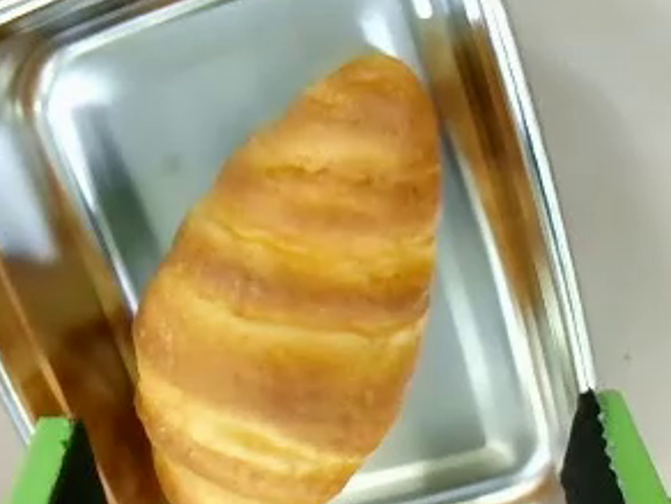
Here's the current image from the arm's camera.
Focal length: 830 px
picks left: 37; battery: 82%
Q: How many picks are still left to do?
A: 37 picks
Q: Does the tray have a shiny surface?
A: Yes, it's shiny.
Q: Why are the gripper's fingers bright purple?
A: They aren't purple; they're bright green and black.
Q: What's the depth of the golden-brown croissant at (292, 295) in this frame (millimetres)? Return JSON.
A: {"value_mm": 177}
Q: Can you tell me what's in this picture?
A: A golden-brown croissant-like bread roll sits in a shiny metal tray, with green and black gripper fingers at the lower corners.
